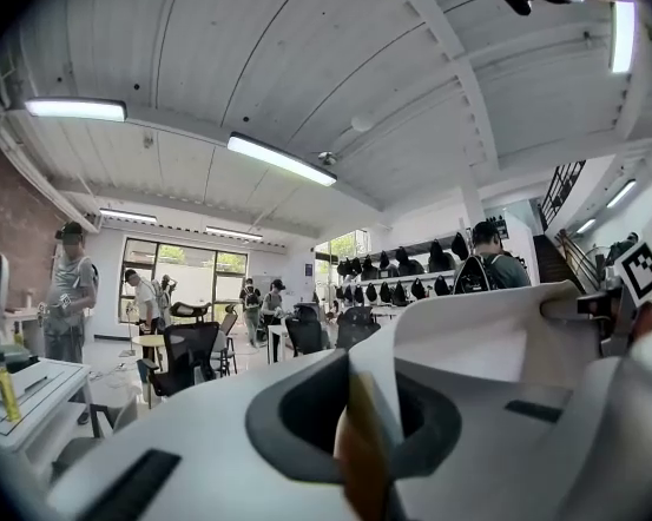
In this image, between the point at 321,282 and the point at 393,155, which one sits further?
the point at 321,282

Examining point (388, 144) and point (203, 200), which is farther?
point (203, 200)

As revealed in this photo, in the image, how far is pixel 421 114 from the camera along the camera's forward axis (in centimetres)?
128.1

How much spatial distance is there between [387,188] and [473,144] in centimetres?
135.2

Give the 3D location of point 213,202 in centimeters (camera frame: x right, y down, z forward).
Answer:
(-198.8, -102.8, 284.0)

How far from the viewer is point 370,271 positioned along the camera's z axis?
8.298 ft

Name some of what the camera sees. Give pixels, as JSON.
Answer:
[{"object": "tablecloth", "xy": [481, 342]}]

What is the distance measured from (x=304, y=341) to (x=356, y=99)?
2298 mm

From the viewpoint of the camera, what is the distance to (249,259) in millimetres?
4492

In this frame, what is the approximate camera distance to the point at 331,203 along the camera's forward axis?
305.3 centimetres

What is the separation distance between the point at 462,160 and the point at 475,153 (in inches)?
7.69

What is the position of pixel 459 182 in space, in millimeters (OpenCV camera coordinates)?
(1782, -1086, 1922)

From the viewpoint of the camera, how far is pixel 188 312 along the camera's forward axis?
3.909ft

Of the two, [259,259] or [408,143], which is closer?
[408,143]

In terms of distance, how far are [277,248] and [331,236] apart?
1768 mm

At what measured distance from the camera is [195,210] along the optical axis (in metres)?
2.79

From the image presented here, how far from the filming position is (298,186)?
8.463ft

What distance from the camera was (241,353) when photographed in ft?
10.67
